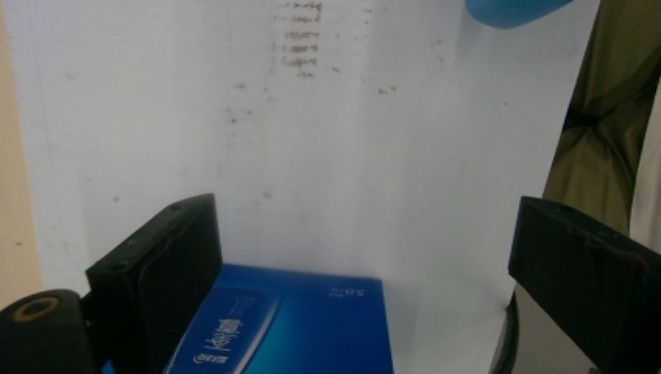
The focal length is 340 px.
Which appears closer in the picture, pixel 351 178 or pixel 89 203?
pixel 351 178

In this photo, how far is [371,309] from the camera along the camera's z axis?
11.73 inches

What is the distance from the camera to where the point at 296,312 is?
284 mm

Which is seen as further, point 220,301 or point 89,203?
point 89,203

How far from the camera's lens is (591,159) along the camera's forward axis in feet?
1.340

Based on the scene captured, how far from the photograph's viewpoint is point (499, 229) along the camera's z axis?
12.92 inches

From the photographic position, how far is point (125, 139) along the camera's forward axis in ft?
1.054

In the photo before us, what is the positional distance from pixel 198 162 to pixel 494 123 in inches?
10.86

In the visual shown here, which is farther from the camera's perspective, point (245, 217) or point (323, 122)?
point (245, 217)

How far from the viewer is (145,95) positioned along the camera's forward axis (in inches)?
12.16

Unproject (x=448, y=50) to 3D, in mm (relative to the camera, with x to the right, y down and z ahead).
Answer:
(100, -116, 286)

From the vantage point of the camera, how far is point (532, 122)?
0.299 metres

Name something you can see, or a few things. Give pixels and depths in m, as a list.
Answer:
- blue cardboard box (296, 328): 0.266 m

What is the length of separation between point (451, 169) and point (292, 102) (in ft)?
0.519

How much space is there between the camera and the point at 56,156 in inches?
12.99

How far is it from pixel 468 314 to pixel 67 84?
453mm

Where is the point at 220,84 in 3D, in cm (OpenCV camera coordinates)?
(-9.9, -9.2, 30.3)

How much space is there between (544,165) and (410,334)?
0.714 feet
